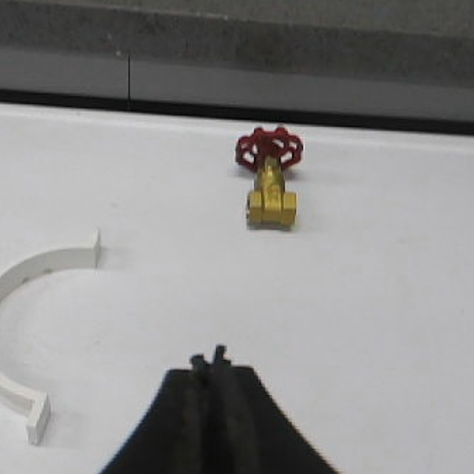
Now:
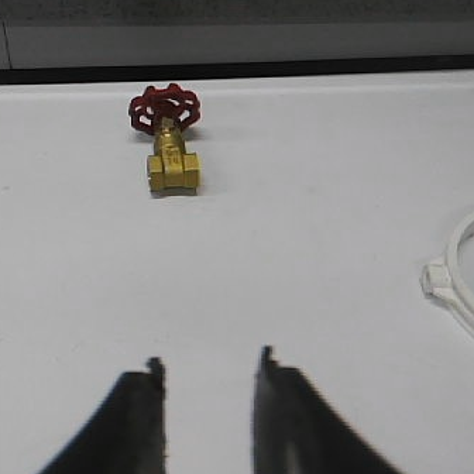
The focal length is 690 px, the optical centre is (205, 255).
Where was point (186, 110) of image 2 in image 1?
[289, 152]
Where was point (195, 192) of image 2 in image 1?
[290, 229]
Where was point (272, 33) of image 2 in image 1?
[380, 90]
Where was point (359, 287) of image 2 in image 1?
[443, 341]
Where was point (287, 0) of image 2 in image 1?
[398, 61]
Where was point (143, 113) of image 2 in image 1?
[248, 151]
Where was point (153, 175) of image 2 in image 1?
[252, 209]
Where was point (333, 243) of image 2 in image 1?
[421, 295]
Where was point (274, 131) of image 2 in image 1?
[371, 183]
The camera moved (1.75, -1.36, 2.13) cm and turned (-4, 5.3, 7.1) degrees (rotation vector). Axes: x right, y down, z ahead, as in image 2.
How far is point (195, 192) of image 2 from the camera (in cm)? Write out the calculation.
Same point in image 1: (290, 229)
Lens distortion: small
Corrected for the turn = (290, 229) rotated by (4, -5.3, -7.1) degrees = (219, 175)
Shift in x = 219 - 195 = 24 px
Pixels from centre = 219 - 205 = 14 px
Depth = (focal length * move right - pixels from centre * move ahead) / shift = (690 * 1.75 - 14 * 2.13) / 24 = (1207.5 - 29.82) / 24 = 1177.68 / 24 = 49.1 cm
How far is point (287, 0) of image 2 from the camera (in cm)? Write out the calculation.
Same point in image 1: (398, 61)
Lens distortion: small
Corrected for the turn = (398, 61) rotated by (4, -5.3, -7.1) degrees = (306, -6)
Shift in x = 306 - 287 = 19 px
Pixels from centre = 306 - 205 = 101 px
Depth = (focal length * move right - pixels from centre * move ahead) / shift = (690 * 1.75 - 101 * 2.13) / 19 = (1207.5 - 215.13) / 19 = 992.37 / 19 = 52.2 cm
